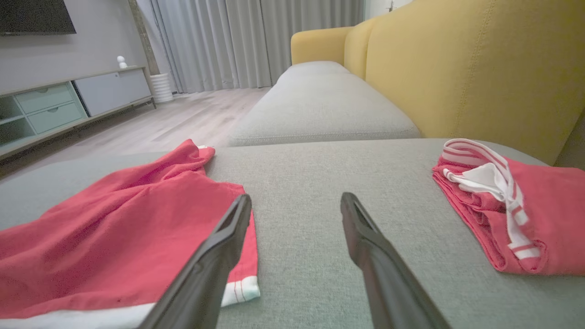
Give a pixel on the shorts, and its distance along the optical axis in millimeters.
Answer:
(114, 237), 205 millimeters

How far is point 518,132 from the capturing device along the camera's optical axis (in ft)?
1.637

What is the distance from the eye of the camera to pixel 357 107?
695mm

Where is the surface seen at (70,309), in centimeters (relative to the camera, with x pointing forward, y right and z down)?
(16.4, -17.2, 9.8)

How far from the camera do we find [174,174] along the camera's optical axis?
10.87 inches

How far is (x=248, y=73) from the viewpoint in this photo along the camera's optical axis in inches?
137.87

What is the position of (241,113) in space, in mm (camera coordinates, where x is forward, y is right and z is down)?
(2228, -506, -687)

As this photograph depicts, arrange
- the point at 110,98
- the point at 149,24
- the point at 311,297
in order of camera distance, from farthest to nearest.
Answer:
the point at 149,24
the point at 110,98
the point at 311,297

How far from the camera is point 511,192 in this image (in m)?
0.195

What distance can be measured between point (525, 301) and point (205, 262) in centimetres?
22.7

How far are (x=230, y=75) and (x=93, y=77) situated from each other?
6.365 ft

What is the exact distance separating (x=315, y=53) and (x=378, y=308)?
2923 millimetres

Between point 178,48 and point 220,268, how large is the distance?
4273mm

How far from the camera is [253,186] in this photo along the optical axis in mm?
299

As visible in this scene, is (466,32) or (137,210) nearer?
(137,210)

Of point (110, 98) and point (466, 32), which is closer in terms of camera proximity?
point (466, 32)

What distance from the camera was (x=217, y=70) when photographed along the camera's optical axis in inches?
138.28

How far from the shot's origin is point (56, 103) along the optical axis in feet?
5.523
